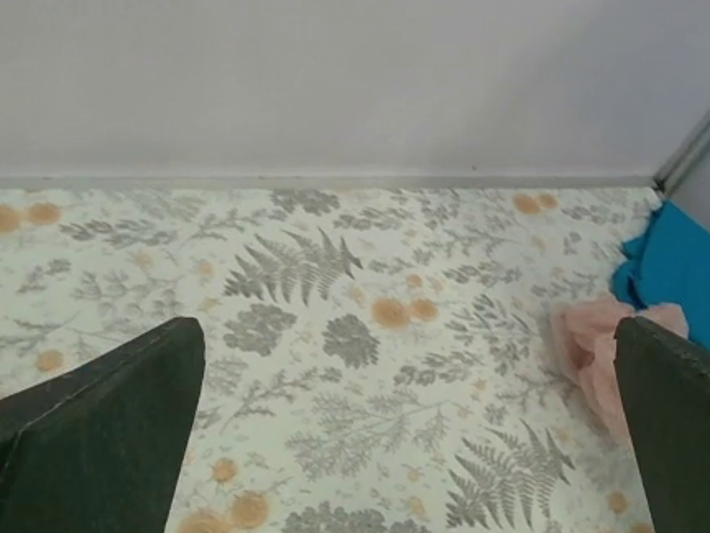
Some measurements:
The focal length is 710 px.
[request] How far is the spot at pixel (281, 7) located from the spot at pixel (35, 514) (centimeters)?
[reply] I'd say 62.1 cm.
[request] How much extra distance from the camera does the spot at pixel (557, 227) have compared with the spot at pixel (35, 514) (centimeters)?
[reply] Something like 81.6 cm.
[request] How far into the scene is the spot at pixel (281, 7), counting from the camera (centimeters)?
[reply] 64.8 cm, roughly.
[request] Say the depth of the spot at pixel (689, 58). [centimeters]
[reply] The camera is 86.5 cm from the spot at pixel (689, 58).
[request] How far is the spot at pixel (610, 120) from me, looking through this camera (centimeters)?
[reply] I'd say 92.2 cm.
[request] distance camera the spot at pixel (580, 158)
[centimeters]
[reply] It's roughly 97.2 cm from the lens.
